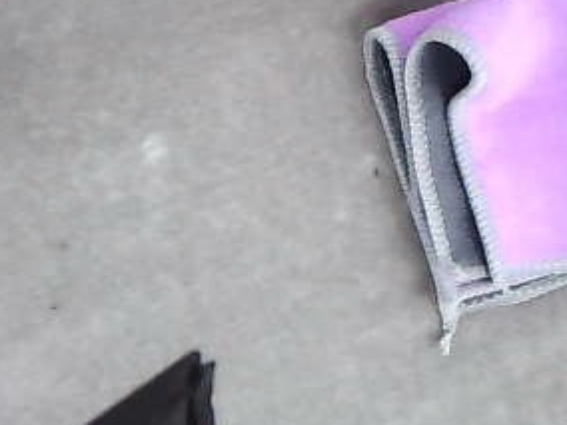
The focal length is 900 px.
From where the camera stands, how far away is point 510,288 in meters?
0.336

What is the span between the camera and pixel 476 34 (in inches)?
11.57

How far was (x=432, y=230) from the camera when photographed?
32.2 cm

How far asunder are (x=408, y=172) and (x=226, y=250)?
7.2 cm

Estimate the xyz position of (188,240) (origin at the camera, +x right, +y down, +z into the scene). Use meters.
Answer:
(-0.033, 0.010, 0.327)

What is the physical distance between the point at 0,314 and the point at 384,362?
0.432 feet

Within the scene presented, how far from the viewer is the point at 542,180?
33.7 centimetres

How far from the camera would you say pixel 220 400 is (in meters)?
0.327

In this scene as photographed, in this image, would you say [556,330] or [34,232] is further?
[556,330]

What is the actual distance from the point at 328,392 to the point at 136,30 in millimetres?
146

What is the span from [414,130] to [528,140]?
0.164 feet

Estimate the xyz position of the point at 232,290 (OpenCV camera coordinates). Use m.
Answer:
(-0.018, 0.027, 0.329)

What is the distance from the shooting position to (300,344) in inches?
13.08

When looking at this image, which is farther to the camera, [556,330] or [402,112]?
[556,330]

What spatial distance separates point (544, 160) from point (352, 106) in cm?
7.7

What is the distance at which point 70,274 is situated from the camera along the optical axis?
31.9 centimetres

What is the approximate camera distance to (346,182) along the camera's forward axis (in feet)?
1.107

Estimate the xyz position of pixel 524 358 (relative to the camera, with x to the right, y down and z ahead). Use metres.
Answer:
(0.093, 0.057, 0.348)

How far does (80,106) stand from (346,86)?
0.094 meters

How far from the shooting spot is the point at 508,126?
1.098ft

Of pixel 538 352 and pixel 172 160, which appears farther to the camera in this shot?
pixel 538 352
